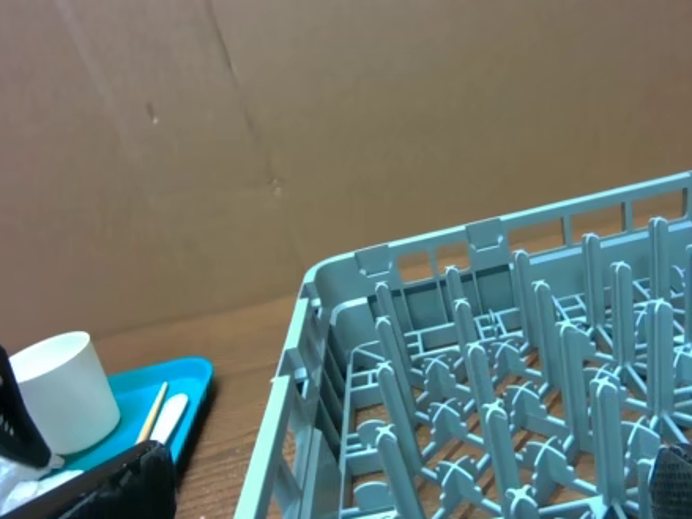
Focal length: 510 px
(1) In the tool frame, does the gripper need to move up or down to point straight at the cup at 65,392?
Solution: down
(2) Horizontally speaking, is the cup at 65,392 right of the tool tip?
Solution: no
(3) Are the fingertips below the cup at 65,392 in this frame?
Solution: yes
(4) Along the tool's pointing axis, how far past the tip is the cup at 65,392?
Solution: 252 millimetres
